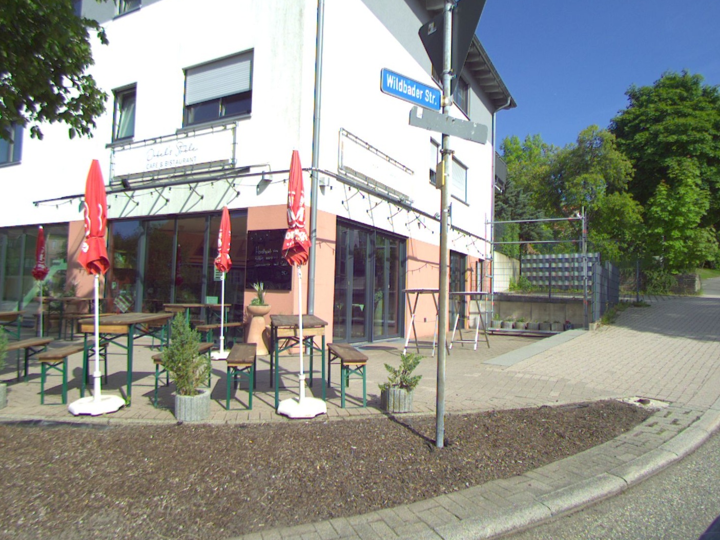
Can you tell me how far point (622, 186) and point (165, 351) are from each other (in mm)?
28133

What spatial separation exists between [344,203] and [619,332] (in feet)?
19.7

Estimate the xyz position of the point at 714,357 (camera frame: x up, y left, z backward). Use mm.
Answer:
(-1230, -5143, -7799)

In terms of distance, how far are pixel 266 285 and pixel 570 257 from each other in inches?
744

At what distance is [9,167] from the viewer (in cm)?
1301

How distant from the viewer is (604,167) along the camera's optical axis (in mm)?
26377

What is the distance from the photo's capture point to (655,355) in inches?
313

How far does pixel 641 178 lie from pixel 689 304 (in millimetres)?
15695

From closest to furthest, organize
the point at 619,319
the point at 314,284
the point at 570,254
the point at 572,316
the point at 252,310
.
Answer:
the point at 252,310 → the point at 314,284 → the point at 619,319 → the point at 572,316 → the point at 570,254

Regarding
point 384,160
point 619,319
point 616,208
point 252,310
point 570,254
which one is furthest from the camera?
point 616,208

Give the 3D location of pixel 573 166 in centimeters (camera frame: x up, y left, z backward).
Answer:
(499, -1059, -2605)

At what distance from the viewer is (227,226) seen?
7.74 m

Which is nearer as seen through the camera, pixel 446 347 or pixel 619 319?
pixel 446 347

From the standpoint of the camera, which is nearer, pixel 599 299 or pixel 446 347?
pixel 446 347

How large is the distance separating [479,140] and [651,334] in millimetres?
7798

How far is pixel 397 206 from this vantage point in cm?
1208

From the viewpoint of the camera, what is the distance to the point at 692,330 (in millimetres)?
10795

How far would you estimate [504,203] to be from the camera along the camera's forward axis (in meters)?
24.0

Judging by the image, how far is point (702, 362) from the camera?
7.44 metres

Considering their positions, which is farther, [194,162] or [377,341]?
[377,341]

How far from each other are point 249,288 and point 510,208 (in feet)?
58.9

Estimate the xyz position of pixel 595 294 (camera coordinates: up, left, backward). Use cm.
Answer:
(-49, -502, -1129)

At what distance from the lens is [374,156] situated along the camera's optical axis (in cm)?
1088
